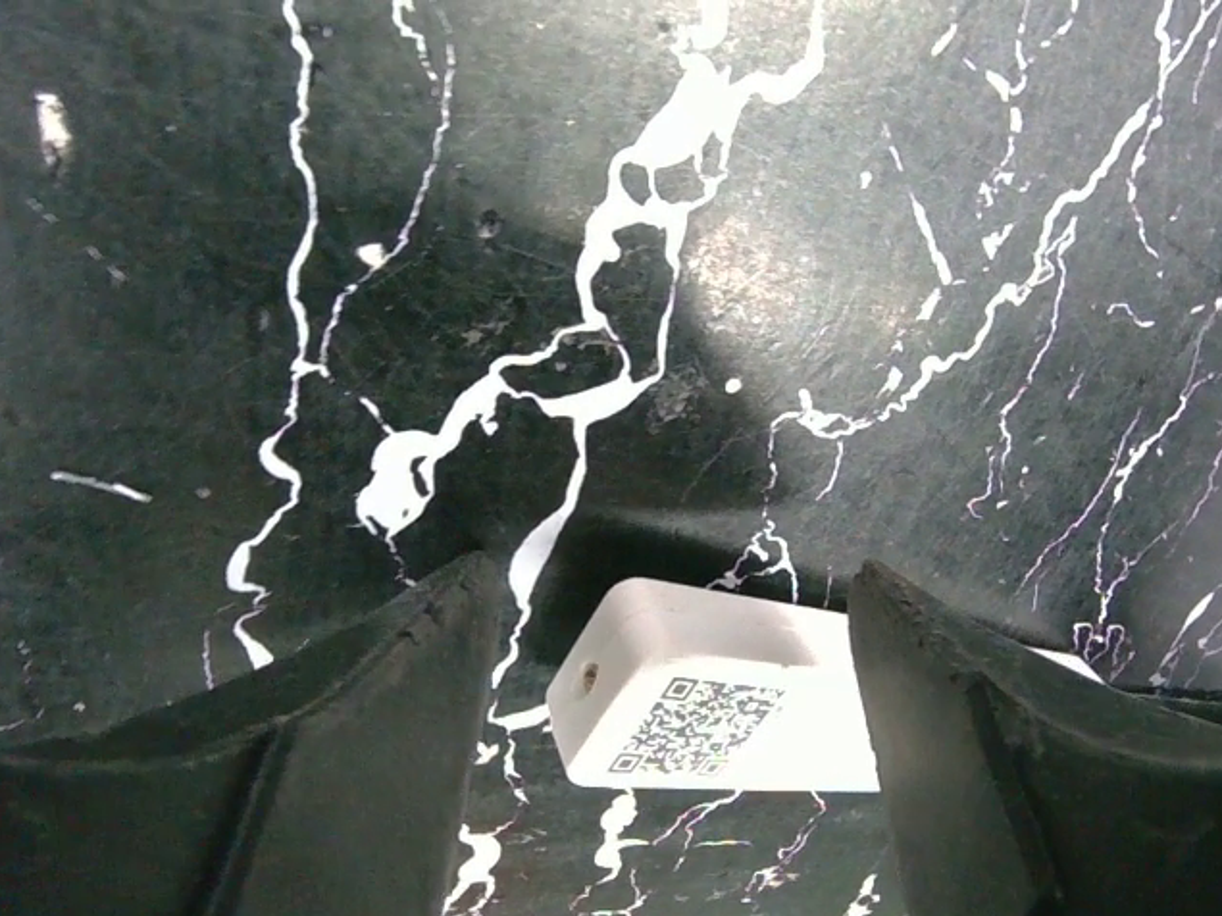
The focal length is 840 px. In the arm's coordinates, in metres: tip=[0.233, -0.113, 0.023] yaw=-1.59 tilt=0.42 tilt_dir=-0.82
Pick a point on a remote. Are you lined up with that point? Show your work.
Remote: pixel (711, 703)
Going straight down, the gripper lands at: (670, 568)
Offset right in the image ≈ 0.002 m
Offset up in the image ≈ -0.018 m
Image right, in the arm's axes = (cos(yaw), sin(yaw)) = (cos(-1.59), sin(-1.59)) = (-0.019, -1.000)
Image up, in the arm's axes = (-sin(yaw), cos(yaw)) = (1.000, -0.019)
Move = offset right * image right + offset up * image up = 0.002 * (-0.019, -1.000) + (-0.018) * (1.000, -0.019) = (-0.018, -0.002) m
Goal = tip + move = (0.233, -0.113) + (-0.018, -0.002) = (0.215, -0.115) m
Length of the move = sqrt((-0.018)^2 + (-0.002)^2) = 0.018 m
Lined up (within 0.02 m)? 0.018 < 0.02, so yes
